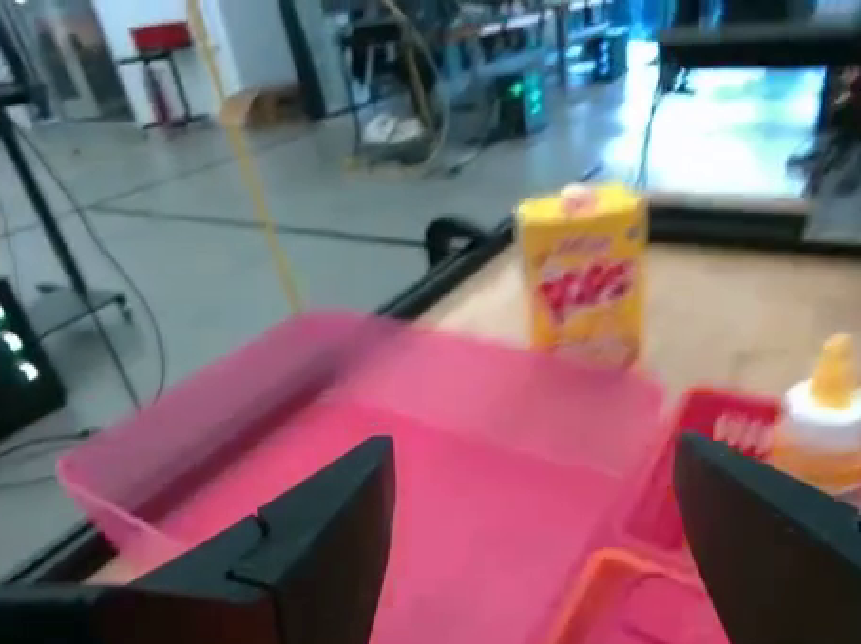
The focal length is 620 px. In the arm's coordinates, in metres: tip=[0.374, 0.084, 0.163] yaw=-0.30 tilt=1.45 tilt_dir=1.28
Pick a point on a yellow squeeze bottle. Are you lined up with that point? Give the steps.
Yellow squeeze bottle: pixel (822, 453)
Going straight down, the gripper lands: below the picture
Gap right in the picture ≈ 0.107 m
Gap up in the picture ≈ 0.088 m
Picture right, in the arm's axes = (cos(yaw), sin(yaw)) = (cos(-0.30), sin(-0.30)) = (0.955, -0.296)
Picture up, in the arm's axes = (-sin(yaw), cos(yaw)) = (0.296, 0.955)
Move = gap right · picture right + gap up · picture up = 0.107 · (0.955, -0.296) + 0.088 · (0.296, 0.955) = (0.128, 0.052) m
Goal = tip + move = (0.374, 0.084) + (0.128, 0.052) = (0.502, 0.136) m
Distance to move = √(0.128² + 0.052²) = 0.138 m
Lined up (within 0.02 m)? 0.138 ≥ 0.02, so no
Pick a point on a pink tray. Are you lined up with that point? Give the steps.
Pink tray: pixel (521, 428)
Going straight down, the gripper lands: below the picture
Gap right in the picture ≈ 0.004 m
Gap up in the picture ≈ 0.211 m
Picture right, in the arm's axes = (cos(yaw), sin(yaw)) = (cos(-0.30), sin(-0.30)) = (0.955, -0.296)
Picture up, in the arm's axes = (-sin(yaw), cos(yaw)) = (0.296, 0.955)
Move = gap right · picture right + gap up · picture up = 0.004 · (0.955, -0.296) + 0.211 · (0.296, 0.955) = (0.066, 0.200) m
Goal = tip + move = (0.374, 0.084) + (0.066, 0.200) = (0.440, 0.284) m
Distance to move = √(0.066² + 0.200²) = 0.211 m
Lined up (within 0.02 m)? 0.211 ≥ 0.02, so no
